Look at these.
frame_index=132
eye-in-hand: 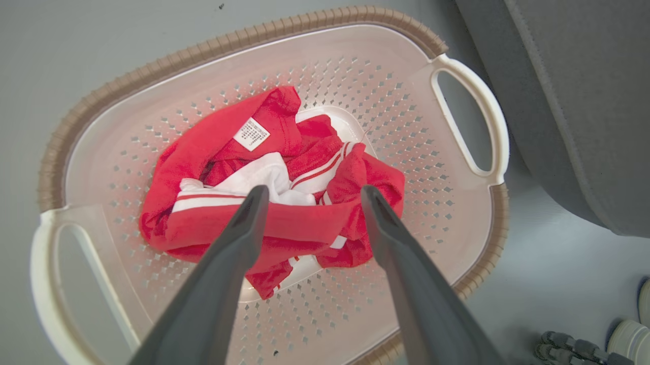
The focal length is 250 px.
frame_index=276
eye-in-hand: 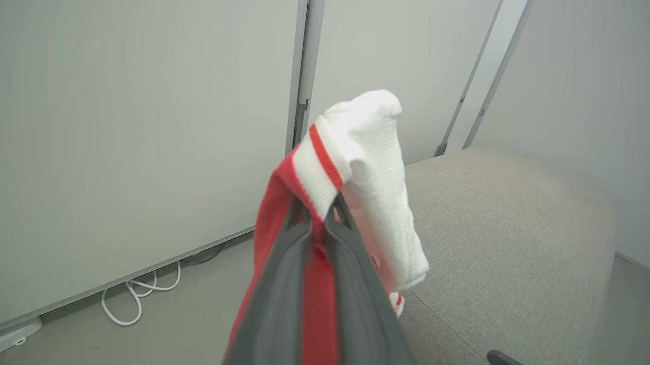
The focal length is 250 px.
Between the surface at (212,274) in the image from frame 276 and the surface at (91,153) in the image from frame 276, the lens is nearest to the surface at (91,153) in the image from frame 276.
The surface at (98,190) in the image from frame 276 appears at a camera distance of 49.8 centimetres.
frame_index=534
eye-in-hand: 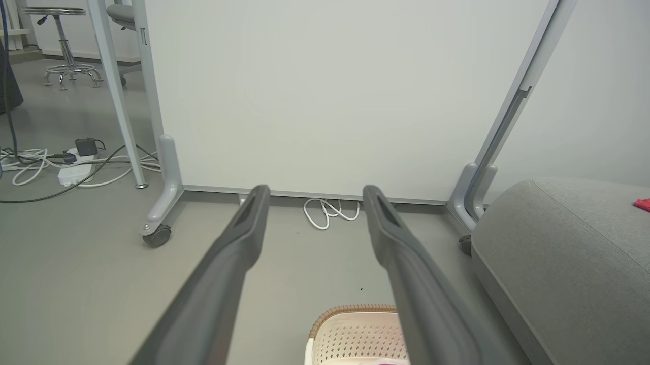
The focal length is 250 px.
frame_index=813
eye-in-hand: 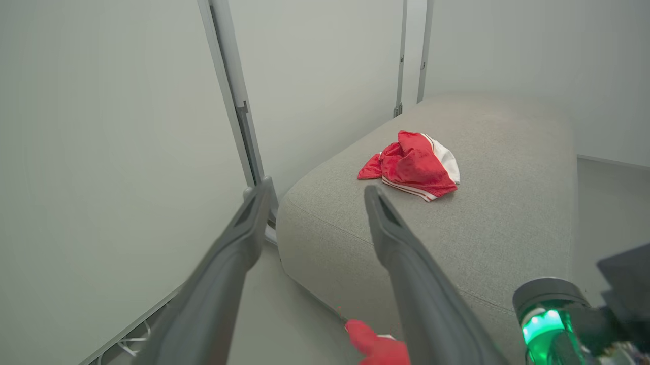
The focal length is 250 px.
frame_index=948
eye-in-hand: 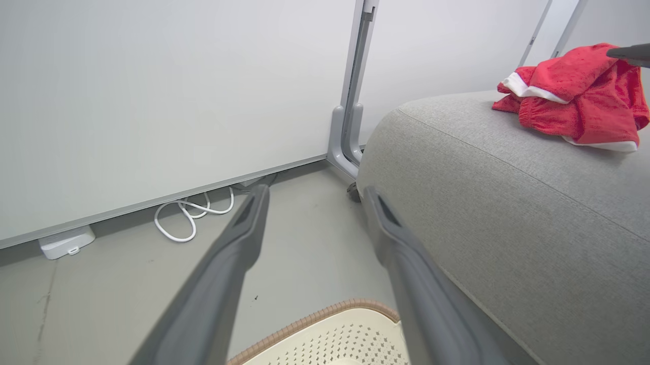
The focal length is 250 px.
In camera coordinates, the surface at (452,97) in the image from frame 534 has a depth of 70.0 centimetres.
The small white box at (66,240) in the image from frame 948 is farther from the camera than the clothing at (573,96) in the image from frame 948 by 16.9 centimetres.
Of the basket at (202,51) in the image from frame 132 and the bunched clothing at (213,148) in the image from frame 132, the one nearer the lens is the basket.
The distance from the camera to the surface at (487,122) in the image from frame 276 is 131.0 centimetres.
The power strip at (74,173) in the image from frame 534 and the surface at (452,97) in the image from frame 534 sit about 127.6 centimetres from each other.
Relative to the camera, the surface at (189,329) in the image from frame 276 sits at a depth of 61.4 centimetres.
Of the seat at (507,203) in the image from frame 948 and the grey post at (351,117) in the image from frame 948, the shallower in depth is the seat.
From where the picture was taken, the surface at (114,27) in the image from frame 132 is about 28.6 centimetres away.
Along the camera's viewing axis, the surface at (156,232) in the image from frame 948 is 59.7 centimetres out.
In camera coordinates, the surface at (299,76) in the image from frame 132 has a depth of 24.7 centimetres.
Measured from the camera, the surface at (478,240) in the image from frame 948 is 37.4 centimetres away.
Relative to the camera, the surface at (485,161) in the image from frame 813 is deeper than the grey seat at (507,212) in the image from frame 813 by 13.7 centimetres.
